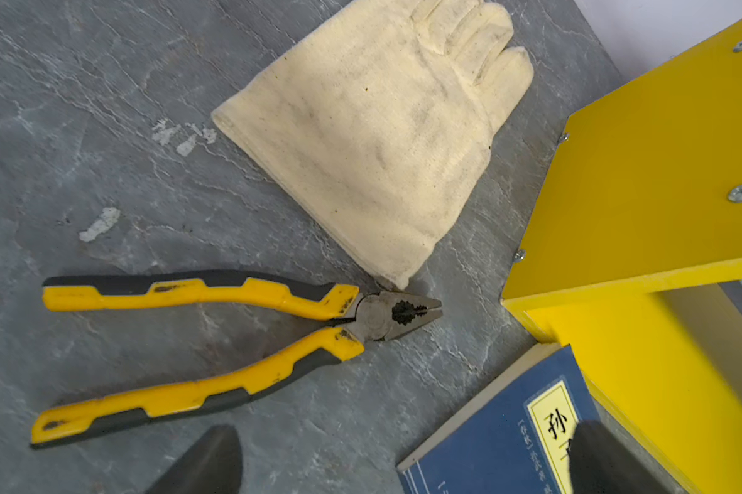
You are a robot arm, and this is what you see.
> Operator check: the cream glove left or right of TCP?
[A] left
[B] right
[A] left
> Give the end-effector-frame move to the navy book at [484, 476], all three parts.
[A] left: 0.048m, down: 0.135m, forward: 0.082m
[B] left: 0.048m, up: 0.135m, forward: 0.082m
[C] right: 0.048m, down: 0.135m, forward: 0.082m
[D] right: 0.048m, up: 0.135m, forward: 0.082m
[C] right: 0.048m, down: 0.135m, forward: 0.082m
> wrist cam: the cream glove above or below the jaws' center line, how far
up: 0.018m
